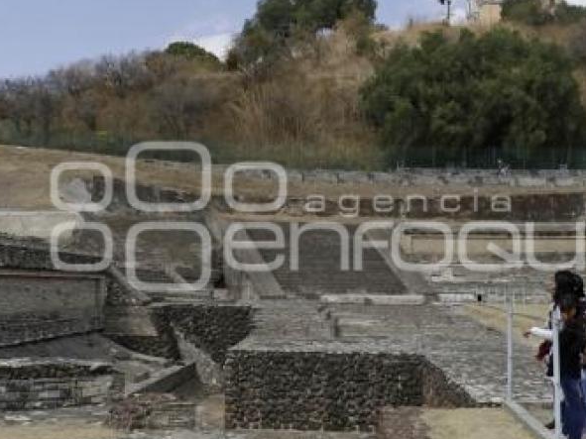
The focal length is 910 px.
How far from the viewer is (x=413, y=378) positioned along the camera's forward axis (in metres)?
12.5

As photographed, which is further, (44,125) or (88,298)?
(44,125)

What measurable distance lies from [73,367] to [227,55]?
61376 millimetres

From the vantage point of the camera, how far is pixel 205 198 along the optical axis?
39873 mm

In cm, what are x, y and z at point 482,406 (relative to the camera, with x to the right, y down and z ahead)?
(181, 179, 862)

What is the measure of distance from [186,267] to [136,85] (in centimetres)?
4086

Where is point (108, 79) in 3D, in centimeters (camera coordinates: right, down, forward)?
(-1388, -1053, 6895)

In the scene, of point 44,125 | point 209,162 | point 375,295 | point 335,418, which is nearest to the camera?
point 335,418

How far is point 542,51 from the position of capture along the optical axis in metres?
49.8

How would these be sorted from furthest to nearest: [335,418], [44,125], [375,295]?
[44,125]
[375,295]
[335,418]

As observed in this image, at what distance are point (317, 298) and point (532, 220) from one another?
16.6 m

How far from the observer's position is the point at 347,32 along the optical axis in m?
70.8

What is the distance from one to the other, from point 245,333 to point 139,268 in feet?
19.2

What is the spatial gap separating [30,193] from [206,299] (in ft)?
53.4

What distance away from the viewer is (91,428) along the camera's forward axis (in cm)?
979

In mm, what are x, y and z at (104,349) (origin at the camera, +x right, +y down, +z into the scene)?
(-3663, 2528, 17850)

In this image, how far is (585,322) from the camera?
6.97m

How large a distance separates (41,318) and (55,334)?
1.45 ft

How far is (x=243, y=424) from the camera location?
1253 centimetres

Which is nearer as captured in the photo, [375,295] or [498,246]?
[375,295]

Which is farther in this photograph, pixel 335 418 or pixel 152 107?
pixel 152 107

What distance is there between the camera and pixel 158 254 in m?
30.1

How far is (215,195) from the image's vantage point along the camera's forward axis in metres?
40.6
